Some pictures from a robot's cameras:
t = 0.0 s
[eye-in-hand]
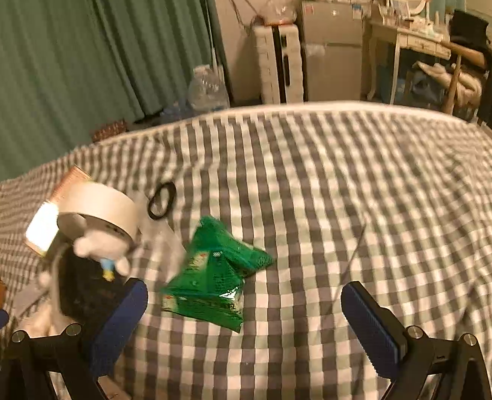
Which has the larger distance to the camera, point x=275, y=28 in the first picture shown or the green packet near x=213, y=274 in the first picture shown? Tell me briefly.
Point x=275, y=28 in the first picture shown, by depth.
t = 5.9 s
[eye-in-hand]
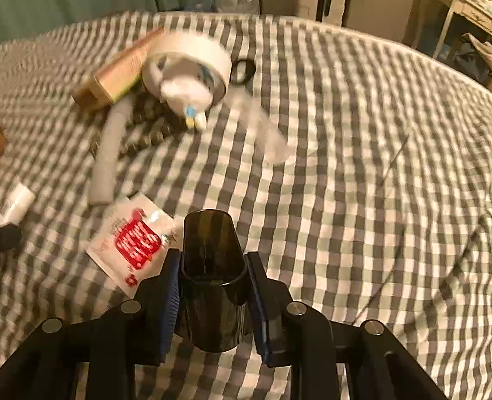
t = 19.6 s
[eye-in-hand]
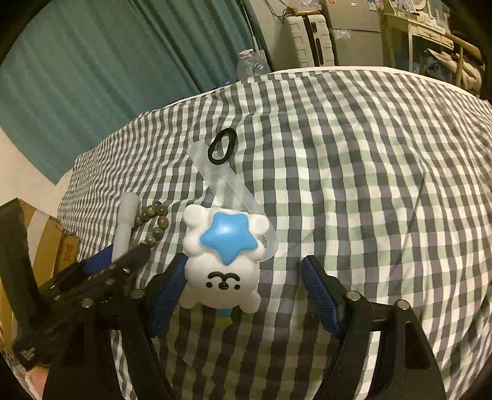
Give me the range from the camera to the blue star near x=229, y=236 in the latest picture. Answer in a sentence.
The camera is 9.4 cm from the blue star near x=229, y=236 in the latest picture.
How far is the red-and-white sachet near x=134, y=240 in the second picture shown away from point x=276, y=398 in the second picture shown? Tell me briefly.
Roughly 14.5 cm in a straight line.
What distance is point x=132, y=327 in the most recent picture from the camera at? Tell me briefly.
4.9 cm or so.
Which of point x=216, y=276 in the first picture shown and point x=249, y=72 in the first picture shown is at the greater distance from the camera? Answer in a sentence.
Point x=249, y=72 in the first picture shown is more distant.
